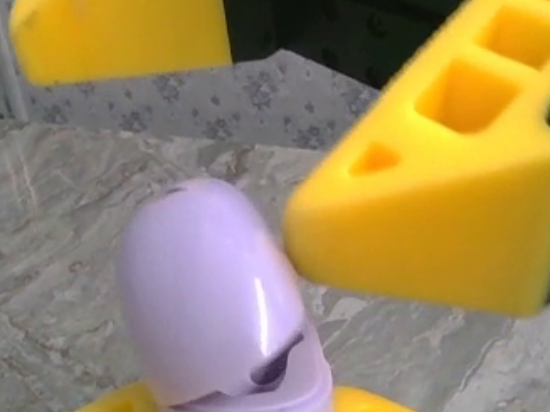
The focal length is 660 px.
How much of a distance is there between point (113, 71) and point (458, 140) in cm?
9.6

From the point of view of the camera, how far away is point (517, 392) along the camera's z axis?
44.9 centimetres

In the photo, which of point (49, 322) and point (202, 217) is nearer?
point (202, 217)

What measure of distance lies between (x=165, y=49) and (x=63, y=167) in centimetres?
57.9

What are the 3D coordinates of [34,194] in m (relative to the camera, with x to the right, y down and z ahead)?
(-0.248, -0.012, 0.666)

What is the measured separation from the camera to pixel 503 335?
0.490 m

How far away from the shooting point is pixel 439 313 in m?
0.510

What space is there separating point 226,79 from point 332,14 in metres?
0.612

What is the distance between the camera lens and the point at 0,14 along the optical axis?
79.9cm

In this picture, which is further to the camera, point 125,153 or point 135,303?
point 125,153

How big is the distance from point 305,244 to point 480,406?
395 millimetres

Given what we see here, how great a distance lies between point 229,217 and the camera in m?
0.077

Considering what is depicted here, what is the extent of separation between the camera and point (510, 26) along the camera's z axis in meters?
0.092

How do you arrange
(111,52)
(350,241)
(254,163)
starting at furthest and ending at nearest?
(254,163), (111,52), (350,241)

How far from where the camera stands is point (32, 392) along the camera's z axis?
1.507ft

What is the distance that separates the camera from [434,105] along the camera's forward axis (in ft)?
0.302

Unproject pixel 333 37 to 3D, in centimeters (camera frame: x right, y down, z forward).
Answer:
(1.6, -4.5, 17.7)

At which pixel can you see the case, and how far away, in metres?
(222, 384), 0.068 metres
